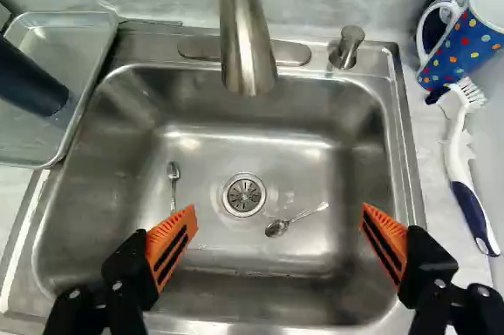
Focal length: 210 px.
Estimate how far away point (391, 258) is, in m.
0.132
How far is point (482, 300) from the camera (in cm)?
9.4
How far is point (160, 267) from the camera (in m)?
0.129
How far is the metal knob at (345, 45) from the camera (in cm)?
38.0
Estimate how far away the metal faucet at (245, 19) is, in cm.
18.1
